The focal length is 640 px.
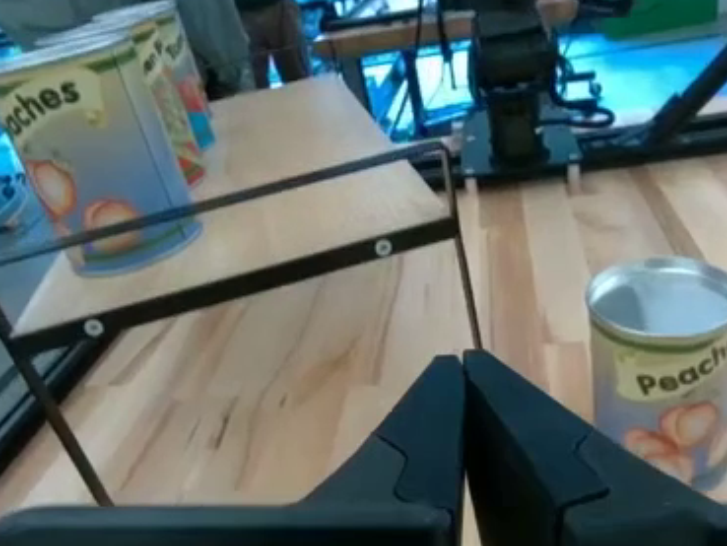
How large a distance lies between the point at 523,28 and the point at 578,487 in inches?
24.30

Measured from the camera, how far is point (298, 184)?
0.927 ft

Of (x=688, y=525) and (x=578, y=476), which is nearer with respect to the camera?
(x=688, y=525)

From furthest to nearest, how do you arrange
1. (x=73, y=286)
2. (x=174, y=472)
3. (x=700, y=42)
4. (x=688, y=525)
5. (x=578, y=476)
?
(x=700, y=42), (x=174, y=472), (x=73, y=286), (x=578, y=476), (x=688, y=525)

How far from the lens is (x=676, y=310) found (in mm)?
280

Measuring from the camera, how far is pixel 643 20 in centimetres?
347.6

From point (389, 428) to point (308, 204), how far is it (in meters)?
0.267

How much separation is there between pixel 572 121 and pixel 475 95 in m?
0.121

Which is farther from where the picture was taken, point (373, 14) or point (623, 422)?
point (373, 14)

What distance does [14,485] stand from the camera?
16.44 inches

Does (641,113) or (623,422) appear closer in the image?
(623,422)

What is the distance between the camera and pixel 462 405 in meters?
0.083

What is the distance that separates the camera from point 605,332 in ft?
0.926

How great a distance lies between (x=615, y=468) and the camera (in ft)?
0.211

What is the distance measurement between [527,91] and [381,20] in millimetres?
1369

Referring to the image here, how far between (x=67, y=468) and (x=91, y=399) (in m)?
0.070

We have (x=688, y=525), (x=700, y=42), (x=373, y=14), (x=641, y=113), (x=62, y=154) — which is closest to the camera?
(x=688, y=525)

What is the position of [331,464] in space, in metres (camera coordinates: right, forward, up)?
(-0.018, 0.375, -0.111)

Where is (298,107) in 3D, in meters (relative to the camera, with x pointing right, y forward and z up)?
(-0.053, 0.530, 0.137)

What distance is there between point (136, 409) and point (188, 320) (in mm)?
112

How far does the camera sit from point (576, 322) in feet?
1.447

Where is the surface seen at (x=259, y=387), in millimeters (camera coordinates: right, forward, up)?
(-73, 455, -80)

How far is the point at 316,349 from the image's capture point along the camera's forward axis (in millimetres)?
480
